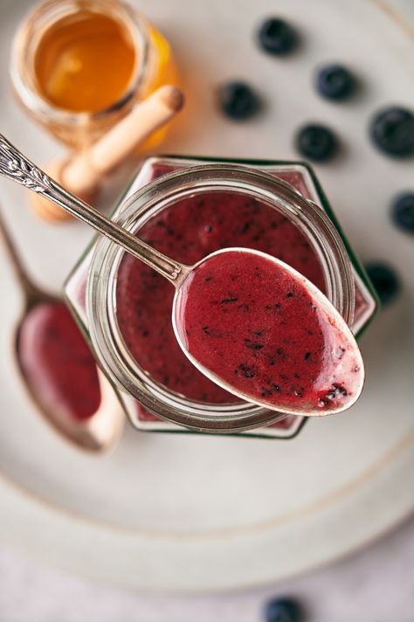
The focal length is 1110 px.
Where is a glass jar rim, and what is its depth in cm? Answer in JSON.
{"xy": [113, 258], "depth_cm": 32.0}
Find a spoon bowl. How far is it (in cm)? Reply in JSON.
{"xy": [266, 334], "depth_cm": 30.0}
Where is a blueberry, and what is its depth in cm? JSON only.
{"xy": [316, 142], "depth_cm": 37.9}
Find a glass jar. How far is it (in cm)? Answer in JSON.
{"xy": [170, 196], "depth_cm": 31.8}
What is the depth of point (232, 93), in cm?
38.3
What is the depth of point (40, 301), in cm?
39.5
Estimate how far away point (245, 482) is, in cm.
39.4
